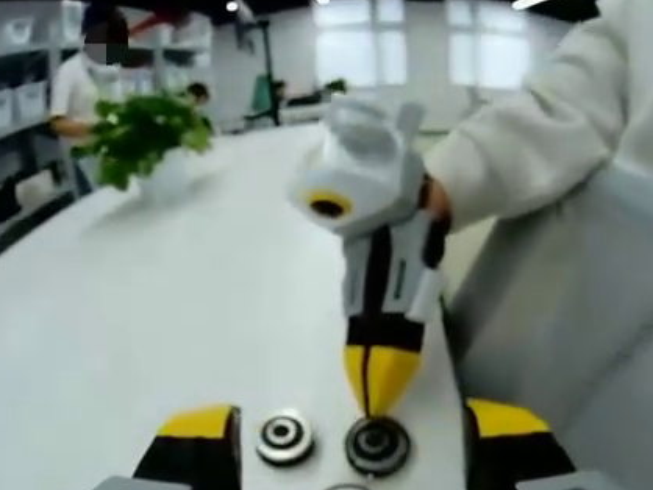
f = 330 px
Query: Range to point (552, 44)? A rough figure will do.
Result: It's about 3.84 m away.
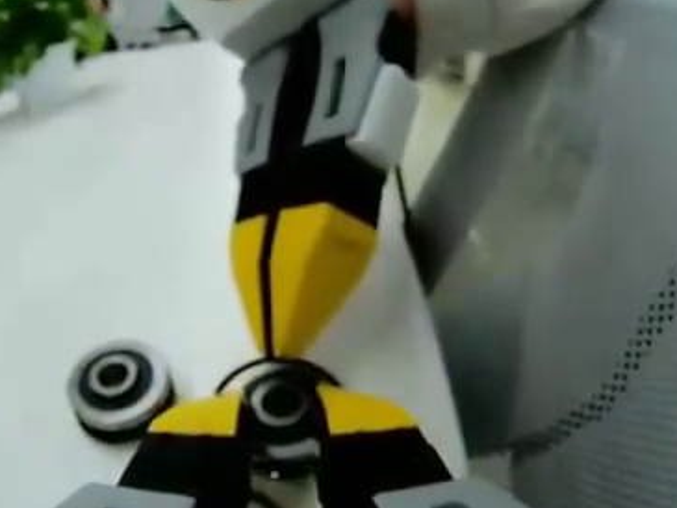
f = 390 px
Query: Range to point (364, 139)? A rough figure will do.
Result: It's about 0.11 m away.
